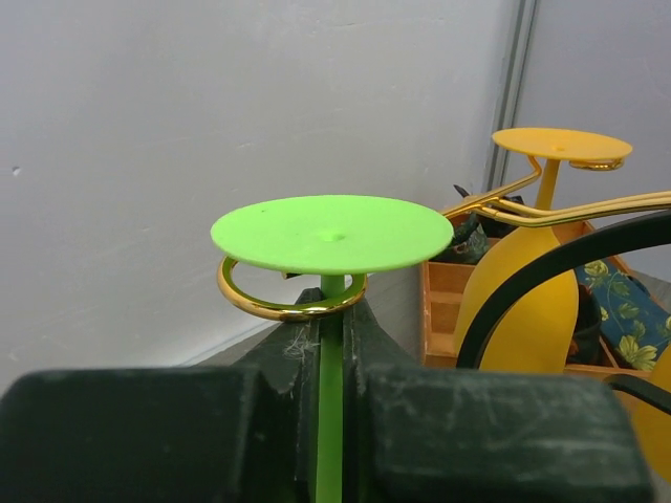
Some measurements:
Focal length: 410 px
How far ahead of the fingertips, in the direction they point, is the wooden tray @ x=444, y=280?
23.7 centimetres.

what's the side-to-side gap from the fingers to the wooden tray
Right: 14.5 centimetres.

